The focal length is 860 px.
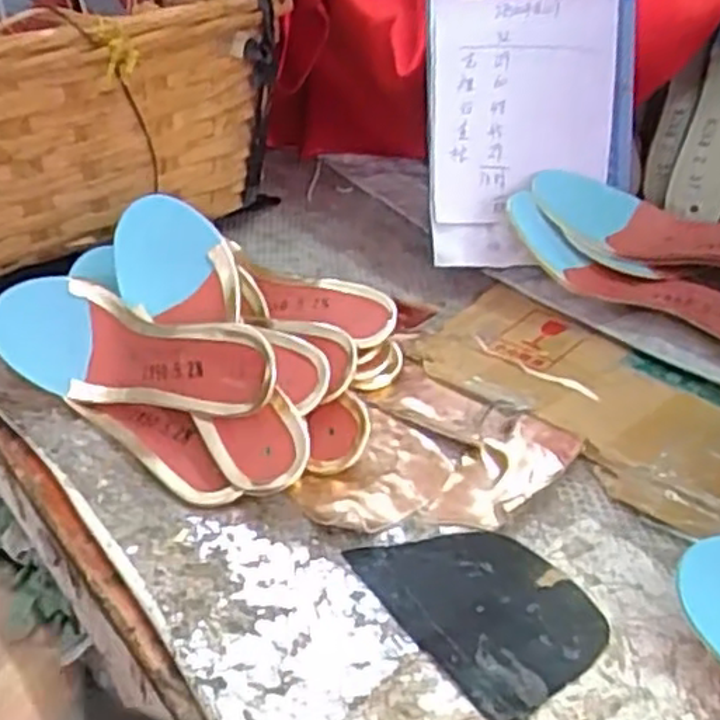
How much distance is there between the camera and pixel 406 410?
1.696 ft

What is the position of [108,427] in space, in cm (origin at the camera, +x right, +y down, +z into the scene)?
(-15.2, 4.1, 51.6)

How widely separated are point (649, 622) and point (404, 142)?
535 millimetres

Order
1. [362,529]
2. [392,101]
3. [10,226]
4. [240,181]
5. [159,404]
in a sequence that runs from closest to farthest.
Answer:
[362,529]
[159,404]
[10,226]
[240,181]
[392,101]

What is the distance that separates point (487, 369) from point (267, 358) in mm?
158

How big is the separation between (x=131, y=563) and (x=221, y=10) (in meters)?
0.339

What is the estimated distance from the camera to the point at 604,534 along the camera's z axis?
0.432 metres

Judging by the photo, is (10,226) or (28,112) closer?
(28,112)

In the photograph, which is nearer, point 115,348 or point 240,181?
point 115,348

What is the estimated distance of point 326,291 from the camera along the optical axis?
56.0 cm

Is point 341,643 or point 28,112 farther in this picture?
point 28,112

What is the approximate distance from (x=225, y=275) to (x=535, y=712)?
292mm

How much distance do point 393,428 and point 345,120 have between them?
1.398 feet

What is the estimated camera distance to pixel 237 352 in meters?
0.453

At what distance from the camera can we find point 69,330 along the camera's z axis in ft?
1.726

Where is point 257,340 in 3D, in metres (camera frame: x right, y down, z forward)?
(-0.054, -0.010, 0.448)

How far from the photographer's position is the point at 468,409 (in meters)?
0.513

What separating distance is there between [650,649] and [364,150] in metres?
0.578

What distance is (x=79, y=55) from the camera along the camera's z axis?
0.486 m

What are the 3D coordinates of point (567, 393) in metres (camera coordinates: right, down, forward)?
(0.123, 0.020, 0.512)

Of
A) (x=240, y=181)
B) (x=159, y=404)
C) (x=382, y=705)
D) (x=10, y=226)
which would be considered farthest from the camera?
(x=240, y=181)

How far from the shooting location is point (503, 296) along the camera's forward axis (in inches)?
23.82

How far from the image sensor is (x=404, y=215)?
0.722m
